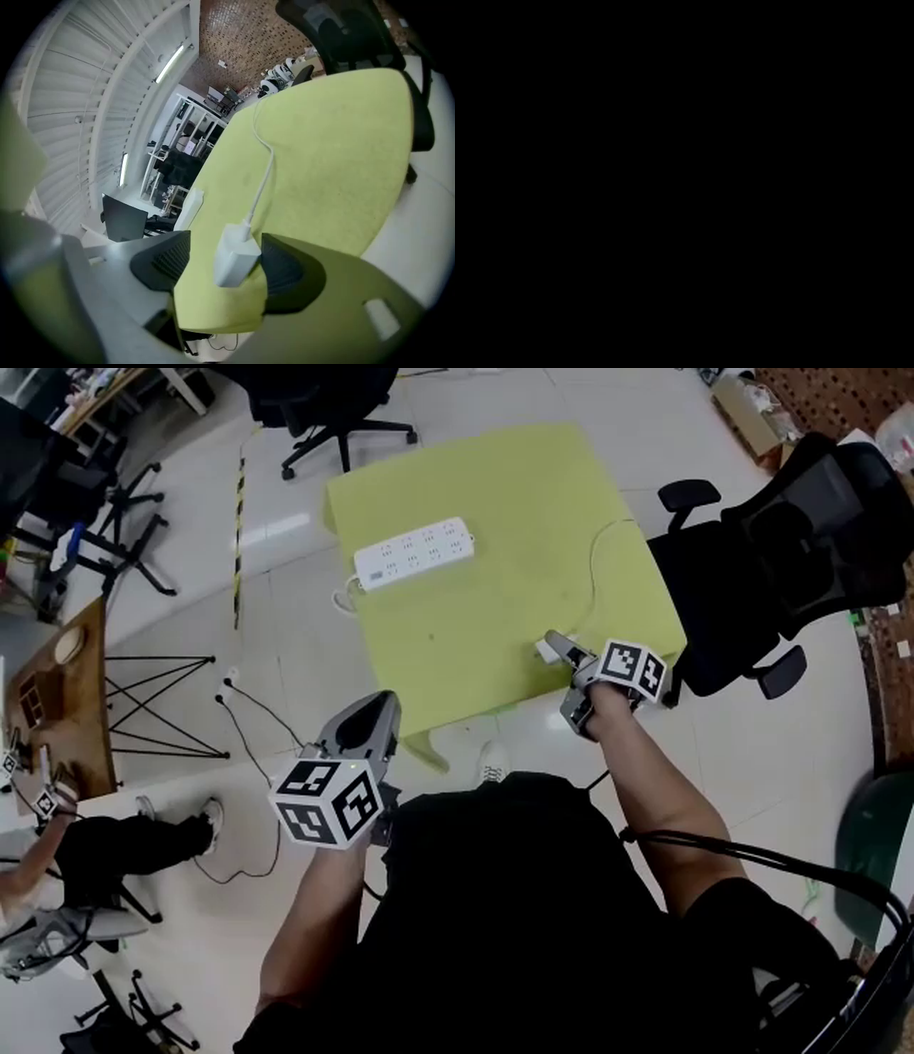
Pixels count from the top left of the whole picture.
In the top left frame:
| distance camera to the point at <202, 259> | 7 inches. |
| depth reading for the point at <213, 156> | 19 inches. |
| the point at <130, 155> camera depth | 118 inches. |
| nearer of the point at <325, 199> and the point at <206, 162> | The point at <325, 199>. |
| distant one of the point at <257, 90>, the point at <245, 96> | The point at <245, 96>. |
